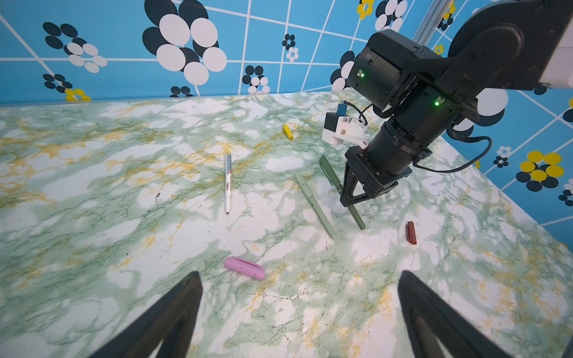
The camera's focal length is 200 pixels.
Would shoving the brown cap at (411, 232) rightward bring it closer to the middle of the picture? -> No.
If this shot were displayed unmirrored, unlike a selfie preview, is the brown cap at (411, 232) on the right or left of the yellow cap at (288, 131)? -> Right.
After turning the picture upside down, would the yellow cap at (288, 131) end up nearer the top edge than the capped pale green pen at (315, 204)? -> No.
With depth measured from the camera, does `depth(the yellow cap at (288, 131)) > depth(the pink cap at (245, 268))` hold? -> Yes.
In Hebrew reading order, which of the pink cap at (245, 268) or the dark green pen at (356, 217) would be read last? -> The pink cap.
